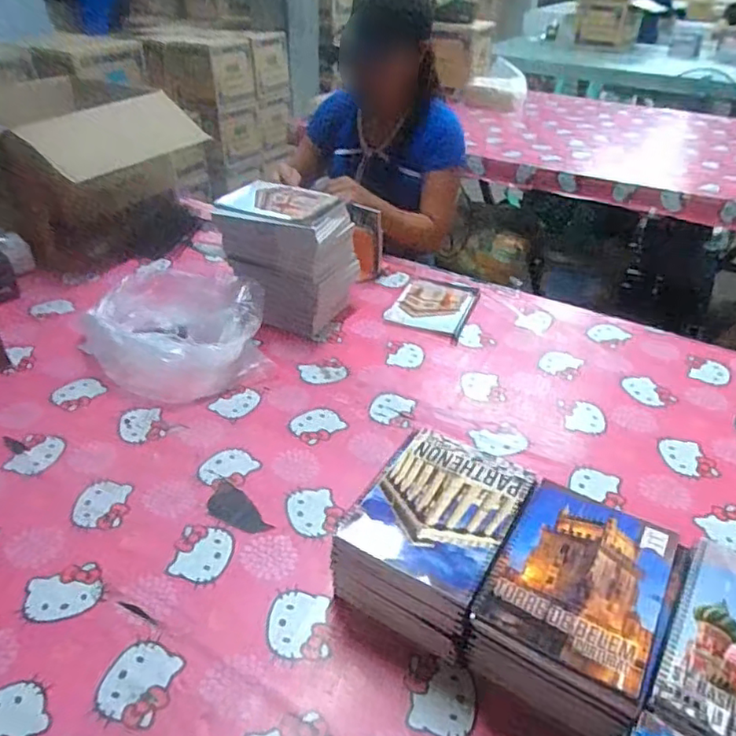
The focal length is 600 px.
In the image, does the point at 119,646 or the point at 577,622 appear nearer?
the point at 577,622

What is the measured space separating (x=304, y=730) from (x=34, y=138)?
1259 mm

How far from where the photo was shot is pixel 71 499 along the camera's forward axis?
813 millimetres

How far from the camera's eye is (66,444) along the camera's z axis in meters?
0.90

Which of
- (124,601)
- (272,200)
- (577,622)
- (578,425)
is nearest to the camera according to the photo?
(577,622)

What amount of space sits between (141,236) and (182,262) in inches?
4.30

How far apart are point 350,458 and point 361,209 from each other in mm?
651

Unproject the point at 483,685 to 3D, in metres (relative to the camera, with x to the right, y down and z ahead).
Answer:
(0.116, 0.319, 0.608)

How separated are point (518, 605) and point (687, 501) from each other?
0.41 m

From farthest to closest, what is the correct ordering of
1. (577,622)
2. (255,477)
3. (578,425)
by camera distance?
1. (578,425)
2. (255,477)
3. (577,622)

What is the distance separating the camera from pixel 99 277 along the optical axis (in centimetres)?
135.3

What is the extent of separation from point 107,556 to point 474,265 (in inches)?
79.30

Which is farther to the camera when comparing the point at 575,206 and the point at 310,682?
the point at 575,206

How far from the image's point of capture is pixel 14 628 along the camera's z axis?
25.91 inches

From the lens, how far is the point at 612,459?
898mm

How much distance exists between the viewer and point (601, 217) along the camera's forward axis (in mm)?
2524

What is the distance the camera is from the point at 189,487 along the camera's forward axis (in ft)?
2.74

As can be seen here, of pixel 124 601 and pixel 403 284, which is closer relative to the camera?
pixel 124 601

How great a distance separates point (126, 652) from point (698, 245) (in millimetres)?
2684

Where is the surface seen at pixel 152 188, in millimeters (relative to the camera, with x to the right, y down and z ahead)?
(-545, -454, 1526)

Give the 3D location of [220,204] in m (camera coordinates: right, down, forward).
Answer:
(-0.268, -0.298, 1.098)

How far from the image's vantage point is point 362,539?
62.0 cm

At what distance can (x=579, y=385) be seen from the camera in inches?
41.46
